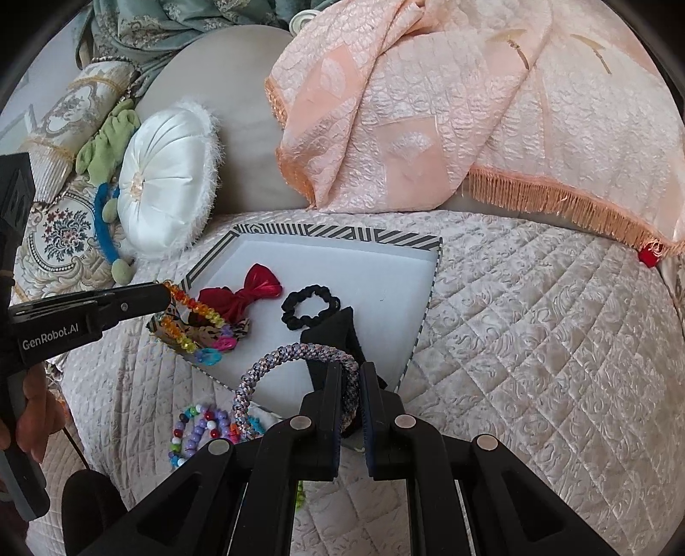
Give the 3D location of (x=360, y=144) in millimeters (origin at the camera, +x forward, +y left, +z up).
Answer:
(358, -25, 248)

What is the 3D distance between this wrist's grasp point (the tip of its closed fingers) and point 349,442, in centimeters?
9.0

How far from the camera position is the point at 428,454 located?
0.203 ft

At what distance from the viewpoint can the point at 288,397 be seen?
224 mm

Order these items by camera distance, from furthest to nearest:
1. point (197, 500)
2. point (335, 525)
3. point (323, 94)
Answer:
point (323, 94) → point (335, 525) → point (197, 500)

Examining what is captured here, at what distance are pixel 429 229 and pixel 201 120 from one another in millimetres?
507

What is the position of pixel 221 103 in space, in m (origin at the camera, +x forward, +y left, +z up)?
(0.392, 0.261, 0.423)

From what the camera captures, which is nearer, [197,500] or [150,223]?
[197,500]

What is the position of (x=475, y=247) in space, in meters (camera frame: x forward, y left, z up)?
(0.304, -0.167, 0.072)

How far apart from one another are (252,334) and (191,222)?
32.2cm

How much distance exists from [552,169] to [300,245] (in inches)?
15.12

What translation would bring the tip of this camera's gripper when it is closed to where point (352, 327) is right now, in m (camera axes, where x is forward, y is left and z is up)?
(0.098, -0.005, 0.016)

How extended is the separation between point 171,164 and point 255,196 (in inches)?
8.44

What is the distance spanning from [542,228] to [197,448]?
1.685ft

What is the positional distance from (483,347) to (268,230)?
1.094ft

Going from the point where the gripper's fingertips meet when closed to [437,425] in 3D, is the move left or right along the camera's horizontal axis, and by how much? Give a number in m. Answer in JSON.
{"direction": "right", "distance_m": 0.071}

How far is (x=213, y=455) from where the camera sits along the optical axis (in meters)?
0.06

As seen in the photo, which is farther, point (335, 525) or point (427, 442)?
point (335, 525)

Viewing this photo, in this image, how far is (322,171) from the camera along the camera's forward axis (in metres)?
0.40

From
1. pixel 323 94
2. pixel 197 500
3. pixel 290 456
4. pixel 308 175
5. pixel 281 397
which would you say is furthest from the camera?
pixel 308 175

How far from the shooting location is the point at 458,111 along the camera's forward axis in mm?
248

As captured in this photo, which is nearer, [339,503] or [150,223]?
[339,503]

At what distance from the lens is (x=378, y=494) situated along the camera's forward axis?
154 millimetres

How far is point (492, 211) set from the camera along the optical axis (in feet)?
1.11

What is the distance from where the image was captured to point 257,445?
0.232 ft

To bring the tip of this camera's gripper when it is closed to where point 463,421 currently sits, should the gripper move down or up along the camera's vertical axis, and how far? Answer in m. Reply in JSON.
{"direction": "down", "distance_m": 0.056}

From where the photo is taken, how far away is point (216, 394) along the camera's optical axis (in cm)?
24.2
